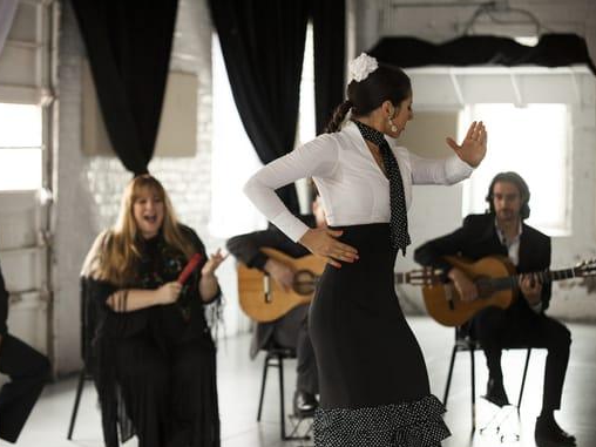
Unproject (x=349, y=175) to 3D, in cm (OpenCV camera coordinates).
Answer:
(14, -13, 331)

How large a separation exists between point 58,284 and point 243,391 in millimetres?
1203

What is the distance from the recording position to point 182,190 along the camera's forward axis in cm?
777

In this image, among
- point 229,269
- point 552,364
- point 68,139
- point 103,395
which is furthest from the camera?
point 229,269

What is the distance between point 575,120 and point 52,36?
2.84 m

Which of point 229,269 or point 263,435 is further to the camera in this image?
point 229,269

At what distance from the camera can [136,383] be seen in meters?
4.67

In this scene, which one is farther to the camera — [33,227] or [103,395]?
[33,227]

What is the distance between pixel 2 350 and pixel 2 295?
23 cm

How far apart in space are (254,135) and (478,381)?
2647 millimetres

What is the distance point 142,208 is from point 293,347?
1.23 metres

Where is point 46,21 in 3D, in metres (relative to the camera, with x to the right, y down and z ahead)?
(-1.37, -1.10, 6.44)

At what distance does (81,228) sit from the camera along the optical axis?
22.3 feet

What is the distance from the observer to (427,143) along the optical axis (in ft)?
20.1

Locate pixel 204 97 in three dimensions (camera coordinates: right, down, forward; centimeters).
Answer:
(-62, -84, 791)

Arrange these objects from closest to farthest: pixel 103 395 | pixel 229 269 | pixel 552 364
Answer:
1. pixel 103 395
2. pixel 552 364
3. pixel 229 269

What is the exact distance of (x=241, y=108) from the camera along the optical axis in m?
7.70

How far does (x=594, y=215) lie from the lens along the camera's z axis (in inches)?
227

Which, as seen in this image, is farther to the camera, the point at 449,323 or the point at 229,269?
the point at 229,269

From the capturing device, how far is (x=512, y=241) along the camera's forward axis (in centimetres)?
539

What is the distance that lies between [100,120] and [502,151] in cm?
235

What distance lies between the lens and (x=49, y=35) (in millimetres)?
6482

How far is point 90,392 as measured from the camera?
6.35 m
